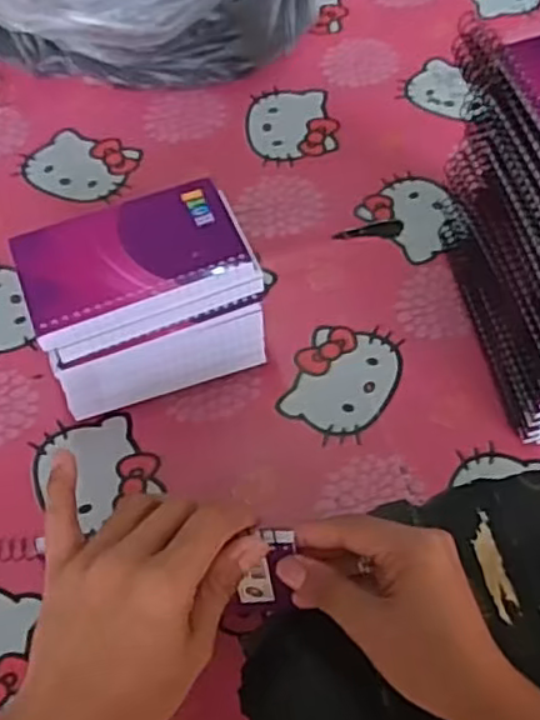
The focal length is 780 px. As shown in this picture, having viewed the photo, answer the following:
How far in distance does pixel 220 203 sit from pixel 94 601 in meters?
0.267

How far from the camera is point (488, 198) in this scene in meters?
0.464

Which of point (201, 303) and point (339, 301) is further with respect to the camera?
point (339, 301)

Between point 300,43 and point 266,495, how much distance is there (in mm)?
430

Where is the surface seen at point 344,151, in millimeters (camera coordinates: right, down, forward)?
(62, -167, 647)

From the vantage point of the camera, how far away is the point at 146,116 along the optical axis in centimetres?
68.8

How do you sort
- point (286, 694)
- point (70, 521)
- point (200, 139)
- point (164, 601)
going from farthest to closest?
point (200, 139)
point (286, 694)
point (70, 521)
point (164, 601)

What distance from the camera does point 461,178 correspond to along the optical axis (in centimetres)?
49.3

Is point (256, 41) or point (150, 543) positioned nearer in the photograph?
point (150, 543)

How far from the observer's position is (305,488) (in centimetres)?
49.2

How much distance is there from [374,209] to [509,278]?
0.177 meters

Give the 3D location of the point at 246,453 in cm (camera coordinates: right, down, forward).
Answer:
(-1.4, 6.1, 50.9)

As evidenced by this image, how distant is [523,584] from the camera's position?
1.445ft

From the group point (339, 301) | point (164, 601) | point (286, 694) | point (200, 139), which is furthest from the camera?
point (200, 139)

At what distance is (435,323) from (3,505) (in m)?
0.310

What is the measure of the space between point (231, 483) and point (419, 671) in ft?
0.603

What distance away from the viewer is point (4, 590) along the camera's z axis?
47.6cm

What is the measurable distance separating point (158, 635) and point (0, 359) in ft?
0.970

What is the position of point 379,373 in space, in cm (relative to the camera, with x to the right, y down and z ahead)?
(7.5, 0.9, 53.0)

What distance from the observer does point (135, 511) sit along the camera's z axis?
1.267 feet

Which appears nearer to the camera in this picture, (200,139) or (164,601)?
(164,601)

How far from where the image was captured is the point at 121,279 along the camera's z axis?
47.9 centimetres

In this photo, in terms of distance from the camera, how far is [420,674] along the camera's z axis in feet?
1.173
